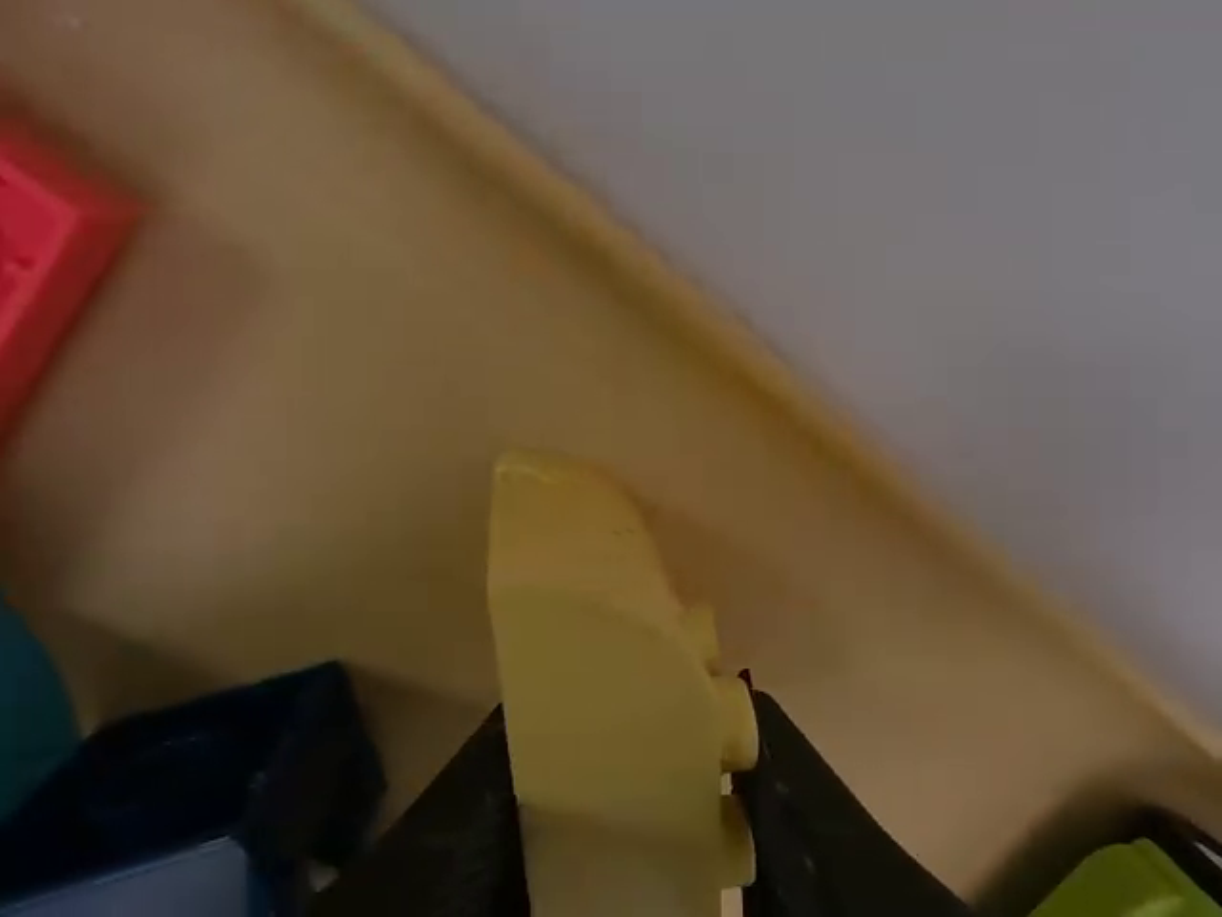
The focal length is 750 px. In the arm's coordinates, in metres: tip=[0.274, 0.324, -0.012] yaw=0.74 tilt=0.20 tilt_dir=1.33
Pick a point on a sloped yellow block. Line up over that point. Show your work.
Sloped yellow block: pixel (594, 707)
Going straight down, the gripper lands at: (631, 736)
Error right in the picture: about -0.006 m
Error up in the picture: about 0.018 m
Picture right, in the arm's axes = (cos(yaw), sin(yaw)) = (cos(0.74), sin(0.74)) = (0.738, 0.674)
Picture up, in the arm's axes = (-sin(yaw), cos(yaw)) = (-0.674, 0.738)
Move = error right * picture right + error up * picture up = -0.006 * (0.738, 0.674) + 0.018 * (-0.674, 0.738) = (-0.017, 0.009) m
Goal = tip + move = (0.274, 0.324) + (-0.017, 0.009) = (0.257, 0.333) m
Length of the move = sqrt((-0.017)^2 + 0.009^2) = 0.019 m
Lined up before the move (within 0.02 m)? 0.019 < 0.02, so yes
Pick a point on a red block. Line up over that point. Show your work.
Red block: pixel (48, 249)
Going straight down, the gripper lands at: (631, 736)
Error right in the picture: about -0.052 m
Error up in the picture: about 0.060 m
Picture right, in the arm's axes = (cos(yaw), sin(yaw)) = (cos(0.74), sin(0.74)) = (0.738, 0.674)
Picture up, in the arm's axes = (-sin(yaw), cos(yaw)) = (-0.674, 0.738)
Move = error right * picture right + error up * picture up = -0.052 * (0.738, 0.674) + 0.060 * (-0.674, 0.738) = (-0.079, 0.009) m
Goal = tip + move = (0.274, 0.324) + (-0.079, 0.009) = (0.195, 0.333) m
Length of the move = sqrt((-0.079)^2 + 0.009^2) = 0.080 m
Lined up before the move (within 0.02 m)? 0.080 >= 0.02, so no
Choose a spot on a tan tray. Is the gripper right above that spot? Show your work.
Tan tray: pixel (638, 256)
Going straight down, the gripper lands at: (631, 736)
Error right in the picture: about 0.002 m
Error up in the picture: about 0.058 m
Picture right, in the arm's axes = (cos(yaw), sin(yaw)) = (cos(0.74), sin(0.74)) = (0.738, 0.674)
Picture up, in the arm's axes = (-sin(yaw), cos(yaw)) = (-0.674, 0.738)
Move = error right * picture right + error up * picture up = 0.002 * (0.738, 0.674) + 0.058 * (-0.674, 0.738) = (-0.038, 0.044) m
Goal = tip + move = (0.274, 0.324) + (-0.038, 0.044) = (0.236, 0.368) m
Length of the move = sqrt((-0.038)^2 + 0.044^2) = 0.058 m
Lined up (within 0.02 m)? 0.058 >= 0.02, so no
